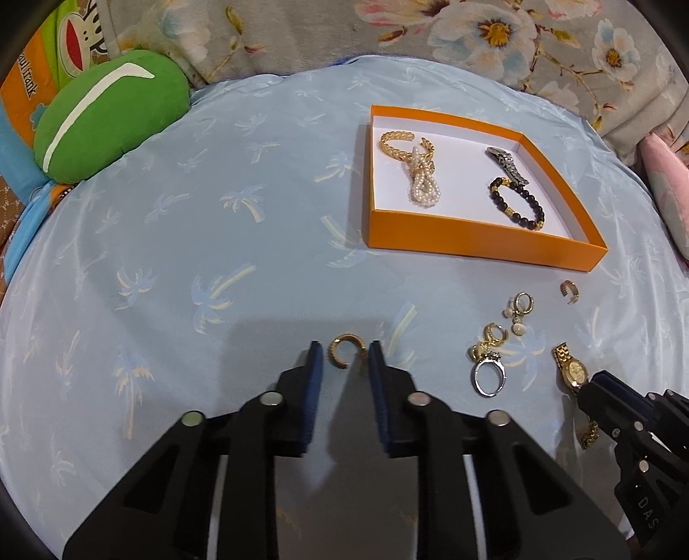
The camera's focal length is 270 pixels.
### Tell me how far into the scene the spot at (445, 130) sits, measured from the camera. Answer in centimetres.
Approx. 27.0cm

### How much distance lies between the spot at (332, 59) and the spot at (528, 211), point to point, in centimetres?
Approx. 44.1cm

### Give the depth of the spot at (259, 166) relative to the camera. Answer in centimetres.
Approx. 23.0cm

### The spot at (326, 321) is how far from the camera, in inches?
Approx. 5.5in

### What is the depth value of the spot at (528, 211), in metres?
Approx. 0.200m

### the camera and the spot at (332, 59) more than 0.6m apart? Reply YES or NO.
NO

